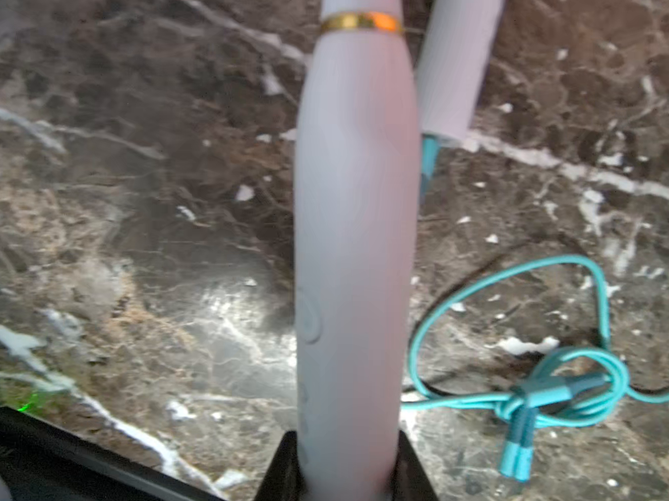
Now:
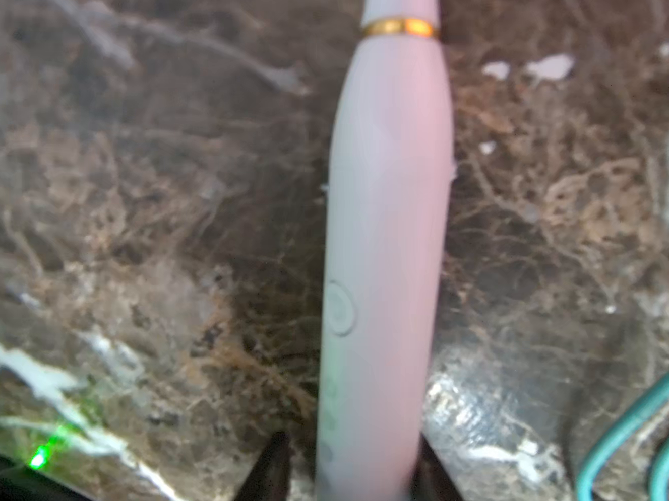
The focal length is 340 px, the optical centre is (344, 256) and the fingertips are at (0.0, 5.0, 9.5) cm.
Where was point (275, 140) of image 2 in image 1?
[148, 184]
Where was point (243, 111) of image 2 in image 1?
[128, 170]
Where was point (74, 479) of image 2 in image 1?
[41, 412]
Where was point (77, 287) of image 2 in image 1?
[37, 281]
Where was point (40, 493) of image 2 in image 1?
[16, 424]
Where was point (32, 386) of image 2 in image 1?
[9, 348]
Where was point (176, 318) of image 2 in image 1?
[100, 293]
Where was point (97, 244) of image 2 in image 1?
[48, 253]
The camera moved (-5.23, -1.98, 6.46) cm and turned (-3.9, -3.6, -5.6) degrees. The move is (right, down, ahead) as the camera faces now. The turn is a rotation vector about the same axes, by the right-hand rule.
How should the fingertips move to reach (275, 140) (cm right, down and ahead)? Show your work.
Same point in image 1: (148, 184)
Lens distortion: small
Without the rotation = (148, 184) rotated by (3.9, 3.6, 5.6) degrees = (181, 145)
Shift in x = 181 - 275 = -94 px
Pixels from centre = 181 - 344 = -163 px
Depth = (focal length × move right - pixels from centre × move ahead) / shift = (340 × (-5.23) - (-163) × 6.46) / (-94) = (-1778.2 - (-1052.98)) / (-94) = -725.22 / (-94) = 7.7 cm
Right of the camera ≈ -1.6 cm
Down from the camera ≈ -2.5 cm
From the fingertips = (right, down, depth) - fingertips = (-1.6, -2.5, 7.7) - (0.0, 5.0, 9.5) = (-1.6, -7.5, -1.8) cm
Between the fingers? no
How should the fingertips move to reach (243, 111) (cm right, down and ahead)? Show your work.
Same point in image 1: (128, 170)
Lens distortion: small
Without the rotation = (128, 170) rotated by (3.9, 3.6, 5.6) degrees = (163, 129)
Shift in x = 163 - 243 = -80 px
Pixels from centre = 163 - 344 = -181 px
Depth = (focal length × move right - pixels from centre × move ahead) / shift = (340 × (-5.23) - (-181) × 6.46) / (-80) = (-1778.2 - (-1169.26)) / (-80) = -608.94 / (-80) = 7.6 cm
Right of the camera ≈ -2.3 cm
Down from the camera ≈ -3.0 cm
From the fingertips = (right, down, depth) - fingertips = (-2.3, -3.0, 7.6) - (0.0, 5.0, 9.5) = (-2.3, -8.0, -1.9) cm
Between the fingers? no
